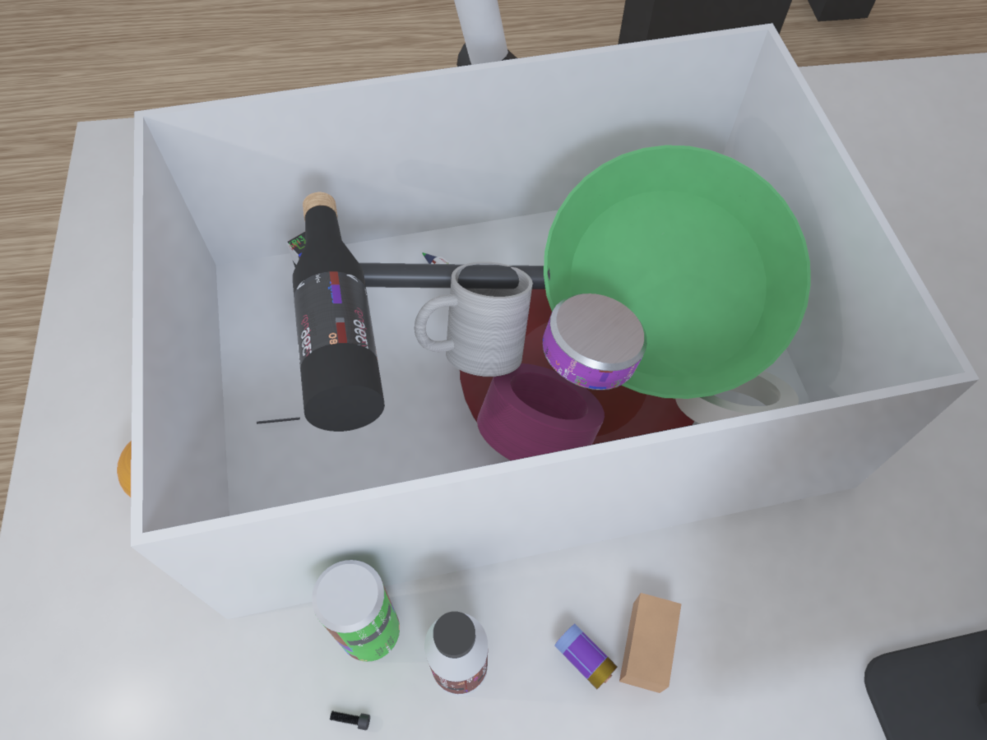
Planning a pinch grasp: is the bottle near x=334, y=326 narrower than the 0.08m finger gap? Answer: Yes.
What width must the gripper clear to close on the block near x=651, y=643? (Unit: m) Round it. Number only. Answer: 0.04
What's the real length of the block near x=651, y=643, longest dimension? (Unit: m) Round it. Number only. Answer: 0.07
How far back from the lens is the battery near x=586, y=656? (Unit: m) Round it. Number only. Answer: 0.67
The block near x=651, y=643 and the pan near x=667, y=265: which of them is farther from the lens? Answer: pan
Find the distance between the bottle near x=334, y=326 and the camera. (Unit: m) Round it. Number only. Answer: 0.61
